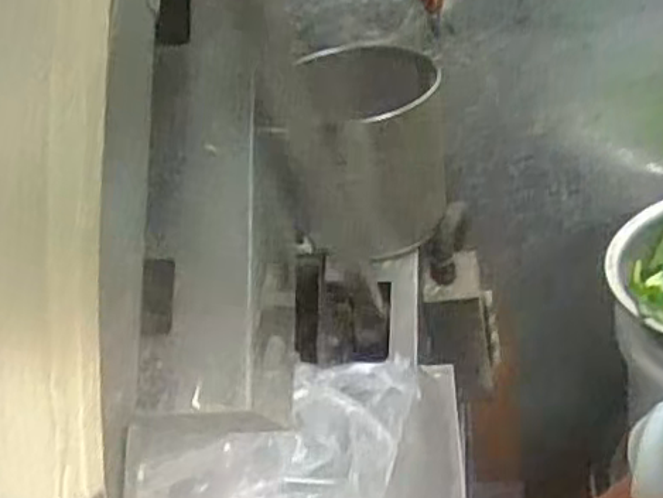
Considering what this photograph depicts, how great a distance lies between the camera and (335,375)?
2.156ft

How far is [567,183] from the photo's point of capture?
1030 mm

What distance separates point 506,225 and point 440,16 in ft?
0.91

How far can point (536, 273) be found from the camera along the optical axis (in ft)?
3.50

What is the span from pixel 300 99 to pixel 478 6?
0.680 ft

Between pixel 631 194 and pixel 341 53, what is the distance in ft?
1.25

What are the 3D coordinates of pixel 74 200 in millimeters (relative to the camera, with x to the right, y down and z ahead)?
(-142, -27, 482)

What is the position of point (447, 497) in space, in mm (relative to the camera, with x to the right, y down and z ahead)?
(92, 198, 688)

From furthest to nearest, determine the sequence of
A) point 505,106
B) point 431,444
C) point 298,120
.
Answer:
1. point 505,106
2. point 298,120
3. point 431,444

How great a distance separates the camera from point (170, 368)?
53.0 centimetres

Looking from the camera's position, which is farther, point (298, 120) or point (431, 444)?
point (298, 120)

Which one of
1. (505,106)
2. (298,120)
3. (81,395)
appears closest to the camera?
(81,395)

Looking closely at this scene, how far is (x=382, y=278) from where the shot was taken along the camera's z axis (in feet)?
2.98

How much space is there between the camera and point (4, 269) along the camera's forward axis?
455 millimetres

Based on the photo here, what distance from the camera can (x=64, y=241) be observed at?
473 mm

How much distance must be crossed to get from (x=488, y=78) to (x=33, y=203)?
24.21 inches

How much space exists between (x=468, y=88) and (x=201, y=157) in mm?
475

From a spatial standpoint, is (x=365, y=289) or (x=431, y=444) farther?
(x=365, y=289)

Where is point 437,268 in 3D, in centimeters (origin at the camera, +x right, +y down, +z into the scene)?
(11.7, 2.2, 96.6)

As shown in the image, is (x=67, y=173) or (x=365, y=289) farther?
(x=365, y=289)

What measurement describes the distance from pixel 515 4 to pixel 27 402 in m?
0.67

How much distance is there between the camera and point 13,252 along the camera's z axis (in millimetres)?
459

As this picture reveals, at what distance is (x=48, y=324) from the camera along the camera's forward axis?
45.2cm
